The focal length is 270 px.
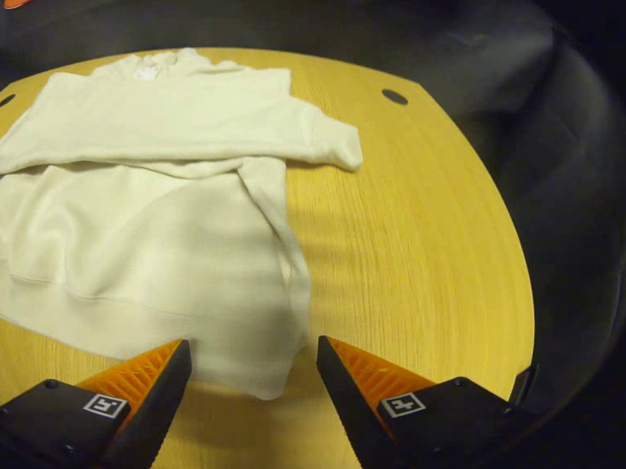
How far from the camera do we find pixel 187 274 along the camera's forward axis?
164mm

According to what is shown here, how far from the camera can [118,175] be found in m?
0.182

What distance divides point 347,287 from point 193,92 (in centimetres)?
33.4

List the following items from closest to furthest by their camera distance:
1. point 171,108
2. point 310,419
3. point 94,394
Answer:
point 94,394
point 310,419
point 171,108

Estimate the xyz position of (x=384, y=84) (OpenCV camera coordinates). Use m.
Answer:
(0.176, -0.359, 0.462)

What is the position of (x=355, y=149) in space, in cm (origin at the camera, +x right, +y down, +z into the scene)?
(5.4, -11.2, 29.1)

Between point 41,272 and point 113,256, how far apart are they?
0.234 feet

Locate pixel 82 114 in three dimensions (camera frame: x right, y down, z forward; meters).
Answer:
(-0.284, -0.178, 0.196)

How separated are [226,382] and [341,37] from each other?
0.659 m

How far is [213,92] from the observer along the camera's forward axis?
0.288 m

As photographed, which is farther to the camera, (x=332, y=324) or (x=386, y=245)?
(x=386, y=245)

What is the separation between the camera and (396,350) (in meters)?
0.191

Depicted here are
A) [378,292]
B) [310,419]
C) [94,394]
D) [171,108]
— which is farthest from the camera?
[171,108]

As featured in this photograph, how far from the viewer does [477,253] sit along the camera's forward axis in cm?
28.1

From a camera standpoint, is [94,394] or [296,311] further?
[296,311]

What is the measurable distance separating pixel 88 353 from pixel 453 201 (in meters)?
0.432

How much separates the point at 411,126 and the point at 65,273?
0.516 metres

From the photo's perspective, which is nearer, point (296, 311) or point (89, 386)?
point (89, 386)

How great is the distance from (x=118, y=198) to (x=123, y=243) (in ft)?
0.177

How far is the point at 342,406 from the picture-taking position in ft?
0.317

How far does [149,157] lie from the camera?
19.9 cm

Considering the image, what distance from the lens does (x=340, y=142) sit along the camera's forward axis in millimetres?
291

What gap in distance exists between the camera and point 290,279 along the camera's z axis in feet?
0.617
